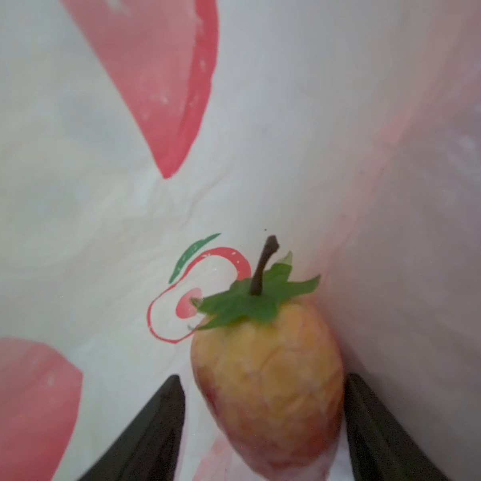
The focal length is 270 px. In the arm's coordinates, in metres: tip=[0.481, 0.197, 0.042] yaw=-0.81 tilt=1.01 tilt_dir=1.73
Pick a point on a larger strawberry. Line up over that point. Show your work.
Larger strawberry: pixel (267, 368)
Where the gripper would land: (261, 387)
Error right in the picture ≈ 0.017 m
Error up in the picture ≈ 0.015 m
Picture right, in the arm's axes = (cos(yaw), sin(yaw)) = (cos(-0.81), sin(-0.81)) = (0.689, -0.724)
Picture up, in the arm's axes = (-sin(yaw), cos(yaw)) = (0.724, 0.689)
Move = error right × picture right + error up × picture up = 0.017 × (0.689, -0.724) + 0.015 × (0.724, 0.689) = (0.023, -0.002) m
Target = tip + move = (0.481, 0.197) + (0.023, -0.002) = (0.504, 0.195) m
Distance to move = √(0.023² + (-0.002)²) = 0.023 m
Lined up already (within 0.02 m)? 0.023 ≥ 0.02, so no
